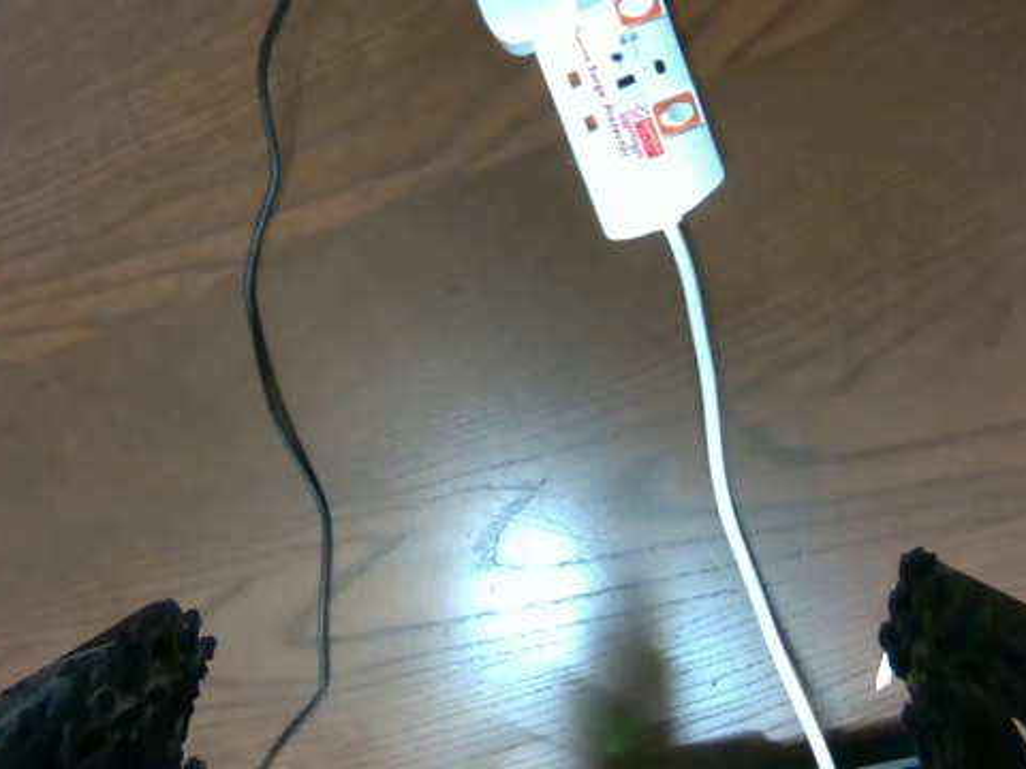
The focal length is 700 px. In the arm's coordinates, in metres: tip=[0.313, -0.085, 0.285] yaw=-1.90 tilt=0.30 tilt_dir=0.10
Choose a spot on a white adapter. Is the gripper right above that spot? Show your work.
White adapter: pixel (599, 41)
Going straight down, the gripper lands at: (586, 361)
Error right in the picture ≈ 0.005 m
Error up in the picture ≈ 0.157 m
Picture right, in the arm's axes = (cos(yaw), sin(yaw)) = (cos(-1.90), sin(-1.90)) = (-0.323, -0.946)
Picture up, in the arm's axes = (-sin(yaw), cos(yaw)) = (0.946, -0.323)
Move = error right × picture right + error up × picture up = 0.005 × (-0.323, -0.946) + 0.157 × (0.946, -0.323) = (0.147, -0.055) m
New position = tip + move = (0.313, -0.085) + (0.147, -0.055) = (0.460, -0.140) m
Distance to move = √(0.147² + (-0.055)²) = 0.157 m
Lined up (within 0.02 m)? 0.157 ≥ 0.02, so no
